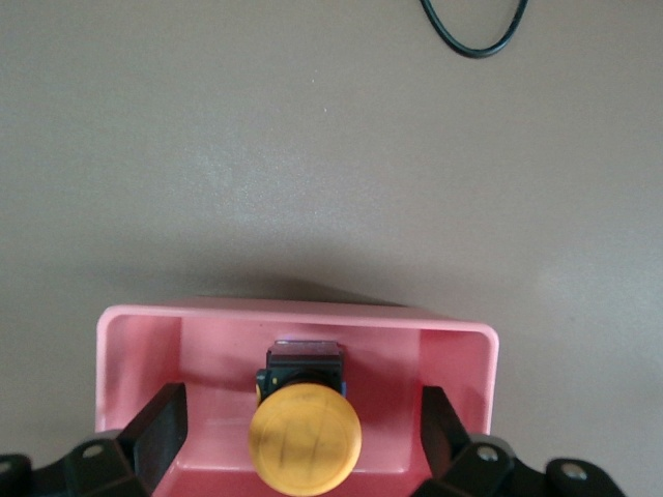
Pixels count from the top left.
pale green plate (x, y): Not in frame.
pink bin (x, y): (295, 314)
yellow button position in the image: (305, 443)
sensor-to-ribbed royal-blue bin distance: Can't see any ribbed royal-blue bin.
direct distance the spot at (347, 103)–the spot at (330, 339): 12.5 cm.
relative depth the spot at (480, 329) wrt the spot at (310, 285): -6.3 cm.
